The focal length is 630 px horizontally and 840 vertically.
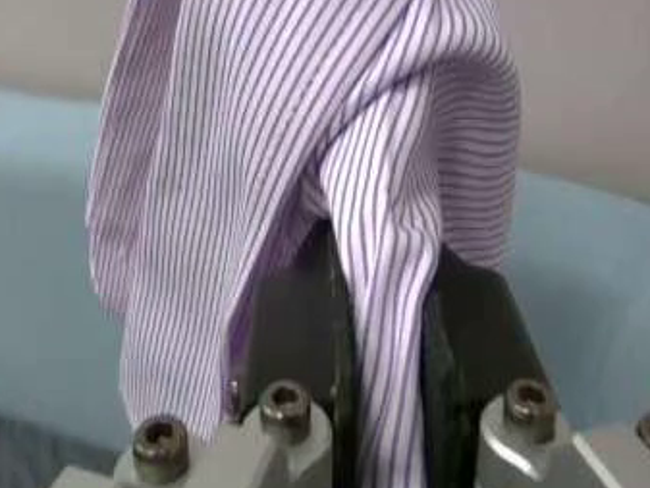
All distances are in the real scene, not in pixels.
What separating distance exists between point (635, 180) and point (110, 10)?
22.40 inches

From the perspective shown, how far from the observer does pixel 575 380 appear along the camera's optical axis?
624 millimetres

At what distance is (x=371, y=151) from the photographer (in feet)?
0.41

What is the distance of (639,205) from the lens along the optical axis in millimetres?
642

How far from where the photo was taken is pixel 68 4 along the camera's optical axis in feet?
2.32

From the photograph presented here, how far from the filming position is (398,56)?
0.414ft

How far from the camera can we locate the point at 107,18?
2.295 ft

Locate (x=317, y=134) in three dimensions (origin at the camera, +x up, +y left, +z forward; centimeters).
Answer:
(1.7, 0.2, 13.2)

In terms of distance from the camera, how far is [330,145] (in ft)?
0.44

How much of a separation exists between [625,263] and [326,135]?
563 mm

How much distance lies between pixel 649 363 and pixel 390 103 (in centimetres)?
54.1

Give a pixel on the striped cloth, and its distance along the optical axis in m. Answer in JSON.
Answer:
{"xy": [334, 189], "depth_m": 0.129}

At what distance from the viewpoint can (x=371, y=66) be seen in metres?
0.13

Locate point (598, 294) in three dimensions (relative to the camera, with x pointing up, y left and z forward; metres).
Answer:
(-0.036, -0.263, 0.611)

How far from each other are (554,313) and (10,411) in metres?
0.70
